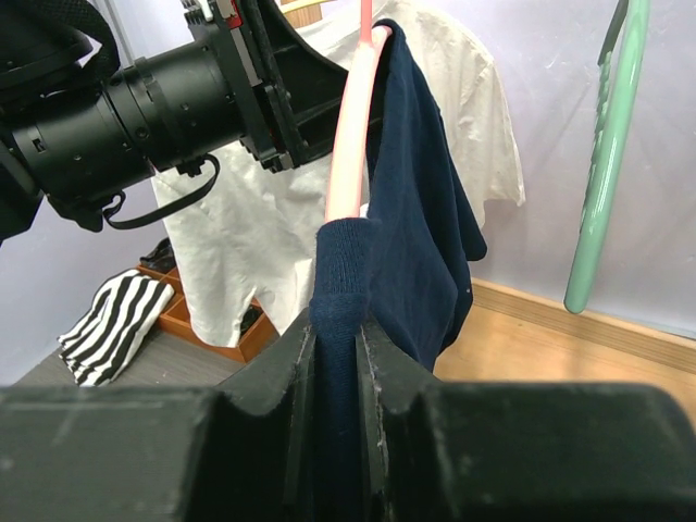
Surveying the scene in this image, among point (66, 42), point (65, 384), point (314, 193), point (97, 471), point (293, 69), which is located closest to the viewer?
point (97, 471)

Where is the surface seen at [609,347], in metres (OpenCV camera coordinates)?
(0.399, 0.122, 0.632)

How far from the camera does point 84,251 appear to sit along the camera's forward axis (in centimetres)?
85.1

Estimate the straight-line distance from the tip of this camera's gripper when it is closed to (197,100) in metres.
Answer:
0.141

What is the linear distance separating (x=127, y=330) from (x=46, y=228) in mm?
252

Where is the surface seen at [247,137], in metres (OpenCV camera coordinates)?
(-0.053, -0.072, 0.238)

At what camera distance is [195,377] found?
69.0 cm

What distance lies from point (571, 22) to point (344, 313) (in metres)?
0.564

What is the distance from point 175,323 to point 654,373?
2.430 feet

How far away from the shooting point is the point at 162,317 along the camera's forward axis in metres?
0.748

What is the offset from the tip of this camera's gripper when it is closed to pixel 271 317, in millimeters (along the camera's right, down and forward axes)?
(-89, 48, 401)

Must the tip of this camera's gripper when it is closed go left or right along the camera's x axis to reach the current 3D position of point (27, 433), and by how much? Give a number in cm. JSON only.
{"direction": "left", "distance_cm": 2.2}

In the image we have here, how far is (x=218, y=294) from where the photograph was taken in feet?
1.622

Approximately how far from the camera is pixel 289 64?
0.744 ft

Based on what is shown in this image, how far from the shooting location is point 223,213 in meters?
0.439

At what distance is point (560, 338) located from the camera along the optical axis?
65.7 centimetres

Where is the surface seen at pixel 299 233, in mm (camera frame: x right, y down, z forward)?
(-50, -38, 503)

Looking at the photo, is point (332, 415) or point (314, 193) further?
point (314, 193)

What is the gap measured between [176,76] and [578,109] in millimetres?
531

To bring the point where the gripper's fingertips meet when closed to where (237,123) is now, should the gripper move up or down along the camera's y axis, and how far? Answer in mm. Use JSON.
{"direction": "up", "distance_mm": 95}

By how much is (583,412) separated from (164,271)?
0.889m

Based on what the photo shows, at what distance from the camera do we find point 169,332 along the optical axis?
776mm

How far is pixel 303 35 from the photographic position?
40.8 centimetres

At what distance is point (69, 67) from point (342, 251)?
172mm

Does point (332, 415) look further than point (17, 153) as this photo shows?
No

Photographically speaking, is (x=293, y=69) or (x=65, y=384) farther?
(x=65, y=384)

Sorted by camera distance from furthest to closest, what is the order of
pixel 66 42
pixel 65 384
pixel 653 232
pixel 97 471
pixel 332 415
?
pixel 65 384
pixel 653 232
pixel 66 42
pixel 332 415
pixel 97 471
